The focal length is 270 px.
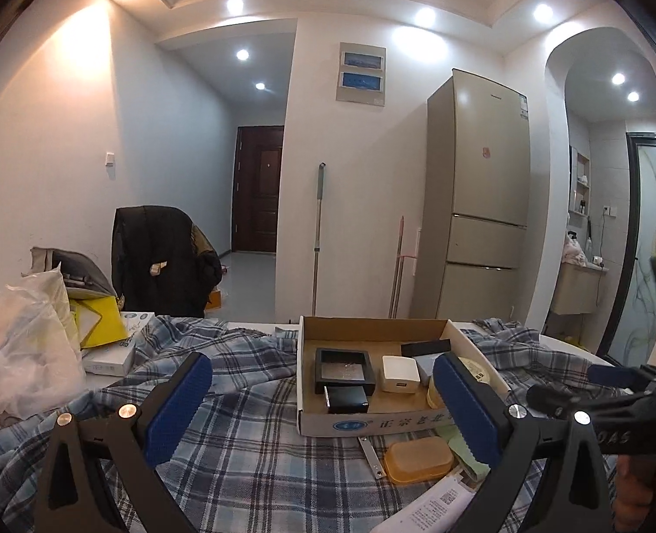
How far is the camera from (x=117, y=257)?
1.08 m

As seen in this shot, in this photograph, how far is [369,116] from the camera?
1.53 meters

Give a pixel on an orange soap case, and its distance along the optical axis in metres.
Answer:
[417, 459], 0.174 metres

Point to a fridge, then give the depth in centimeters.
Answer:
[480, 200], 117.5 centimeters

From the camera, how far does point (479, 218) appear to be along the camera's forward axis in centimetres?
119.8

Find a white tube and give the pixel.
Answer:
(424, 511)

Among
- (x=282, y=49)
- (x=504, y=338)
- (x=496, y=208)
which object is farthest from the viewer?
(x=282, y=49)

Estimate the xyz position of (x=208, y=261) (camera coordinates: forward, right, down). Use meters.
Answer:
(1.326, -0.634, -0.032)

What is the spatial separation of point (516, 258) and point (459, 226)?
0.44m

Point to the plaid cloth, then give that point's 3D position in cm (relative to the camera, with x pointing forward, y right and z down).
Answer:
(245, 457), at (18.3, -7.2, 16.7)

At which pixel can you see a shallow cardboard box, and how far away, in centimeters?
(367, 422), 21.1 centimeters

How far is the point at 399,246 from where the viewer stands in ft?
4.90

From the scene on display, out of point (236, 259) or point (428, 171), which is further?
point (236, 259)

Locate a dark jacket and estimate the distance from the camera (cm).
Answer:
(158, 257), 119.3 cm

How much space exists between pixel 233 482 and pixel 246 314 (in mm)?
2054

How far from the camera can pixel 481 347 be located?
370 millimetres

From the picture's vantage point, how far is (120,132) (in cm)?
134.1

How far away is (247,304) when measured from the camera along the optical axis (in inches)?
90.66

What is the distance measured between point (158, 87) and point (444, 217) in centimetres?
252.5

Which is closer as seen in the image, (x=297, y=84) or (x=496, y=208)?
(x=496, y=208)

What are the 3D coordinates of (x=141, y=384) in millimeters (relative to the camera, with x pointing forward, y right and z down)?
(206, -193, 120)

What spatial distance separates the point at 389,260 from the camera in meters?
1.73

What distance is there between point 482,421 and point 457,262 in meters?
1.34
